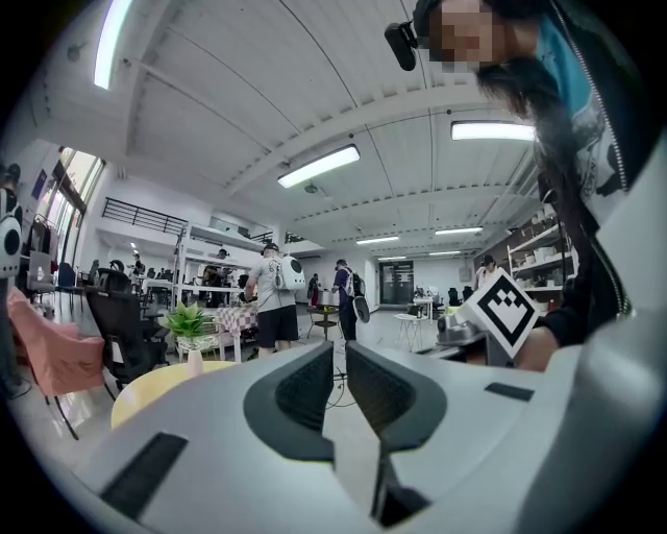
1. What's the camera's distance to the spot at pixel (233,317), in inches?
60.4 in
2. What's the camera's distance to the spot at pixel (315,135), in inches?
58.5 in
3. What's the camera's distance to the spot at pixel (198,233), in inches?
76.1 in
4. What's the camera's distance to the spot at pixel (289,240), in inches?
203.0 in
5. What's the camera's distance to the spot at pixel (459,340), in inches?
5.0 in
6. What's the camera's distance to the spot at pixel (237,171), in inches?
82.9 in
